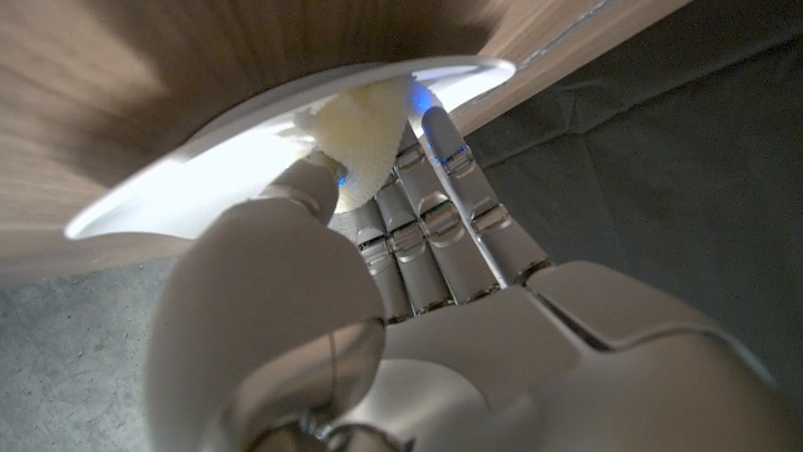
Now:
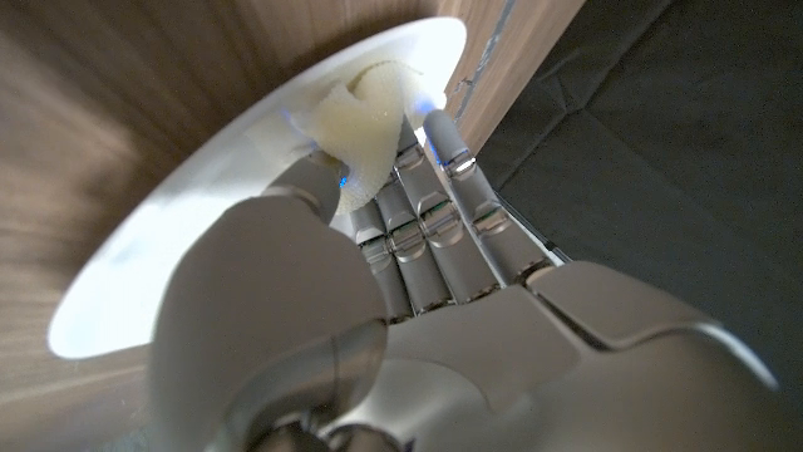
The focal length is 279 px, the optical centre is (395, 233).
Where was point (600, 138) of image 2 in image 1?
[582, 168]
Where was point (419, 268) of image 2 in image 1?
moved
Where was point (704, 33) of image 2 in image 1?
[700, 121]
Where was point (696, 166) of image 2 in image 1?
[640, 226]
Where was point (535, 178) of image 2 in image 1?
[515, 176]
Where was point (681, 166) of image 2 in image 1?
[630, 221]
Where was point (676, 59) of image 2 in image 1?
[670, 132]
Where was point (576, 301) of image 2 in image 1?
on the gripper
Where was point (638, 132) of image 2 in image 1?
[612, 177]
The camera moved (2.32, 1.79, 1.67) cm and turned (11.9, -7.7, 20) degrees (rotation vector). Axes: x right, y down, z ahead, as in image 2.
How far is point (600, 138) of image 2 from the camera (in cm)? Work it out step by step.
Same point in image 1: (582, 168)
Lens distortion: small, but non-square pixels can throw off triangulation
Estimated depth ≈ 50.2 cm
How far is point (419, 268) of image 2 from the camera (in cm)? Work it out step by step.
Same point in image 1: it moved, so can't triangulate
Estimated depth ≈ 10.5 cm
